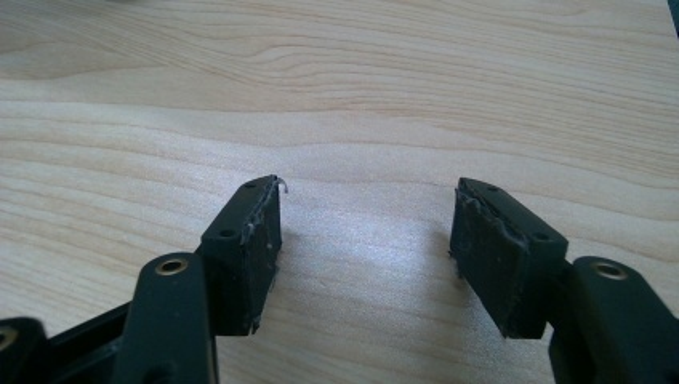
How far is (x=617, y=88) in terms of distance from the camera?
0.14m

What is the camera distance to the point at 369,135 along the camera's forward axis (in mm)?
130

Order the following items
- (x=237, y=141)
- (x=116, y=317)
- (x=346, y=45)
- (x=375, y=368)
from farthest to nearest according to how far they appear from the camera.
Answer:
(x=346, y=45)
(x=237, y=141)
(x=375, y=368)
(x=116, y=317)

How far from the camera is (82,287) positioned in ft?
0.33

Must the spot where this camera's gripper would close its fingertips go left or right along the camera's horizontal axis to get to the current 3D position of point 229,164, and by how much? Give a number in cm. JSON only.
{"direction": "left", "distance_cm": 4.7}

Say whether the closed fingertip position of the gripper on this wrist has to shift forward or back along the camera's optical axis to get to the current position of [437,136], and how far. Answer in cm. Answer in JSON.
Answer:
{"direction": "forward", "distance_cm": 1.8}

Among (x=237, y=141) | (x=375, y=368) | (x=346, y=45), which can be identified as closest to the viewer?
(x=375, y=368)

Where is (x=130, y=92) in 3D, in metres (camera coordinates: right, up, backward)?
(-0.084, 0.040, -0.139)

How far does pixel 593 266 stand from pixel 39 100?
18.7 cm

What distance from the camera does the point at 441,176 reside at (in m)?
0.12

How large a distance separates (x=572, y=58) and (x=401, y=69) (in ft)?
0.26

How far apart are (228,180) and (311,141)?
0.107 ft

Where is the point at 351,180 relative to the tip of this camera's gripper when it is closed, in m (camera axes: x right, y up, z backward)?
(-0.004, 0.011, -0.008)

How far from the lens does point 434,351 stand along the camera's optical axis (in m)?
0.10

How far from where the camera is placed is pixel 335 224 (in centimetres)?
11.2

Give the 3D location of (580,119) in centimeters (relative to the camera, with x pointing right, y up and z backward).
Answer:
(9.5, 2.9, -13.6)

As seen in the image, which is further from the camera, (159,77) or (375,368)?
(159,77)

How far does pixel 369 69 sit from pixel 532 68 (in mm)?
71

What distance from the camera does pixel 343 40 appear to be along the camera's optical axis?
0.512ft

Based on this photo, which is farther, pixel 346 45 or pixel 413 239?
pixel 346 45

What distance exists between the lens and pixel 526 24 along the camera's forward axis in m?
0.16

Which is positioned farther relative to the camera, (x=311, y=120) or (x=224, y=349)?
(x=311, y=120)

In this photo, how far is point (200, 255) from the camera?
0.07m

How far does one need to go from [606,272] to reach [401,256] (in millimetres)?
54

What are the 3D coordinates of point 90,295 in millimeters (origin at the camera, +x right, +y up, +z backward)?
(-72, -30, -101)

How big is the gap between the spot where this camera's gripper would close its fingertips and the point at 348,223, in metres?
0.007

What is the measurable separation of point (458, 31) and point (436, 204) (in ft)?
0.31
